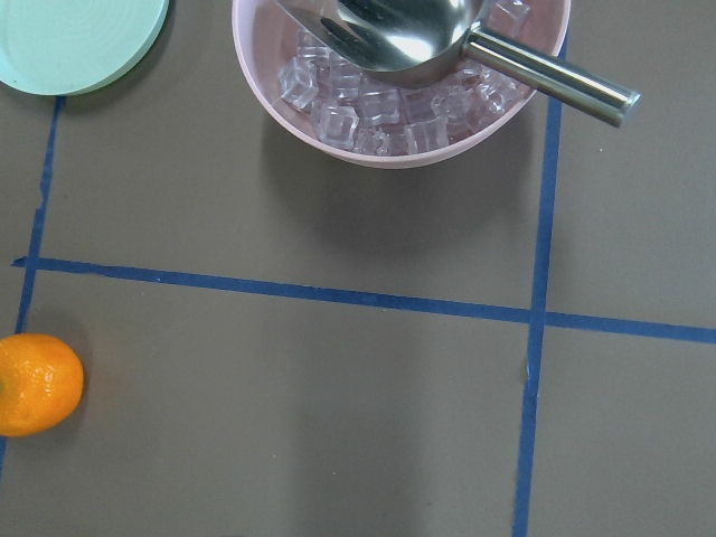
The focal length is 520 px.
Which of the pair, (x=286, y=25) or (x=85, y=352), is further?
(x=85, y=352)

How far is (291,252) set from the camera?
0.40 m

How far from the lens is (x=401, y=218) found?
0.39m

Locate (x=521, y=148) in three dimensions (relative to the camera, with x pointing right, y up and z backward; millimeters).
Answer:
(120, 88, -384)

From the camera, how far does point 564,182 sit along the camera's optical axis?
1.237 ft

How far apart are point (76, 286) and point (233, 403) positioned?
16.2 cm

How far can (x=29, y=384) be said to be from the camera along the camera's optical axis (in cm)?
36.0

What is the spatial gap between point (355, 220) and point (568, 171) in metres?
0.16

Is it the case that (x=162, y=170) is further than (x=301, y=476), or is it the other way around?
(x=162, y=170)

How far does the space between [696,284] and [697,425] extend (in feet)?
0.32

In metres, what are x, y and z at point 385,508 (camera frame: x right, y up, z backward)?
(0.019, -0.174, -0.371)

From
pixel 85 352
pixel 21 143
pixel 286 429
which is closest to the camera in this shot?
pixel 286 429

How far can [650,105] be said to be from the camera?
1.230 feet

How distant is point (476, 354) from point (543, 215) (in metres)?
0.11

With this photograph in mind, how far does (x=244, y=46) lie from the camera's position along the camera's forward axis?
1.047 feet

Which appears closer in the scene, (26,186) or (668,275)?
(668,275)

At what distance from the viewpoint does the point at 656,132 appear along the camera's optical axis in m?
0.37

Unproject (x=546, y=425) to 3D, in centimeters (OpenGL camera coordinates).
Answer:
(13.1, -11.1, -36.2)

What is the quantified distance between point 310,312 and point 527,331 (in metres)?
0.16

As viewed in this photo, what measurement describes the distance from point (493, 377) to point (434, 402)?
0.151 feet

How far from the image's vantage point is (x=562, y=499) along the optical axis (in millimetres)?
356

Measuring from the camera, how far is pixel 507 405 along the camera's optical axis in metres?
0.37

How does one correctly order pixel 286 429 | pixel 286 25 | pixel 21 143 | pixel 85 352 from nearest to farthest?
pixel 286 25, pixel 286 429, pixel 85 352, pixel 21 143
